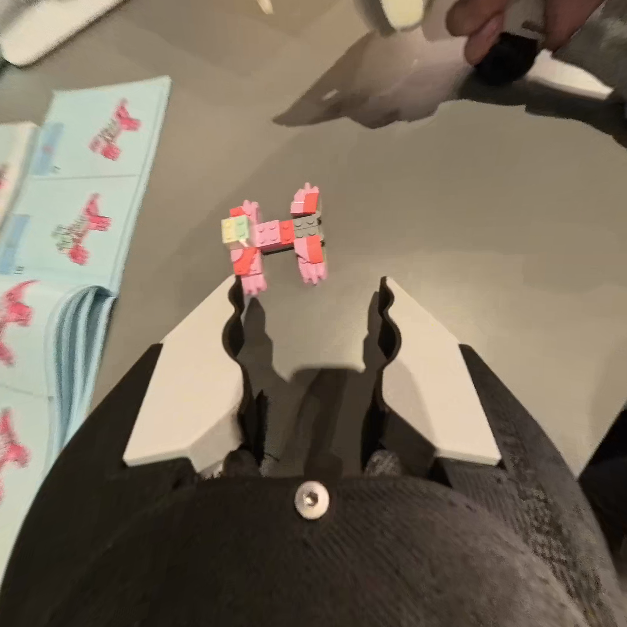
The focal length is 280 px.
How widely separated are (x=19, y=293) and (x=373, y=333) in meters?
0.23

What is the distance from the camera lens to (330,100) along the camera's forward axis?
20.8 centimetres

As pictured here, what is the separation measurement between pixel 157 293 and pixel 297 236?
0.357 feet

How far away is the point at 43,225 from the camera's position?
0.23 meters

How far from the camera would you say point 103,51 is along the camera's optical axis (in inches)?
10.63

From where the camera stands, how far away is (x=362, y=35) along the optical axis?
0.707 ft

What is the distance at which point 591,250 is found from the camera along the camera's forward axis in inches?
6.05

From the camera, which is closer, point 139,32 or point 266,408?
point 266,408

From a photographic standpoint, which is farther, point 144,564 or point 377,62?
point 377,62

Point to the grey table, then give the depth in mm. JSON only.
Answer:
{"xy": [452, 244], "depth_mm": 169}

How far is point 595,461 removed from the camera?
0.17 m

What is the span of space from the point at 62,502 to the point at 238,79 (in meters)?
0.29

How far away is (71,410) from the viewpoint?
0.624 ft

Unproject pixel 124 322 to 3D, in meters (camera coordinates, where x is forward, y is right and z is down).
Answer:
(0.200, -0.133, 0.006)

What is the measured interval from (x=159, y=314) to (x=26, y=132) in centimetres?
23.7

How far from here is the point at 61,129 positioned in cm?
25.6

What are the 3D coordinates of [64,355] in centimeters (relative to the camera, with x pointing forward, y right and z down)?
(17.9, -15.6, 2.6)

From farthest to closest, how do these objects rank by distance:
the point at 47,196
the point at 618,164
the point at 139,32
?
the point at 139,32, the point at 47,196, the point at 618,164
